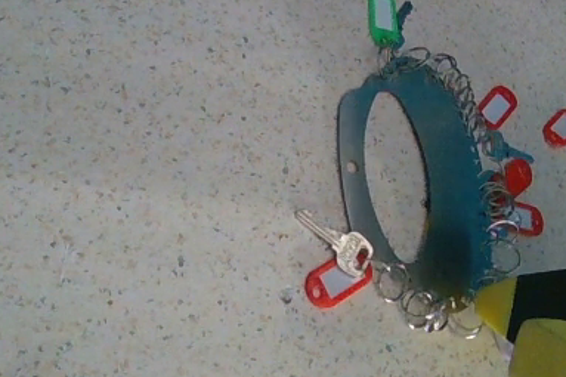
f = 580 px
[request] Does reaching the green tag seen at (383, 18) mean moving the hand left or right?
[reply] right
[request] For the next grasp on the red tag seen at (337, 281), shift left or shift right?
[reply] right
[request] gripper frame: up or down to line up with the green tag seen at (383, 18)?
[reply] down
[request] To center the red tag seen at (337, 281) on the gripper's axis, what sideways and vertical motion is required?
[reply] 0.063m right, 0.151m down
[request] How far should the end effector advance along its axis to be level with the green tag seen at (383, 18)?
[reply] about 0.340m
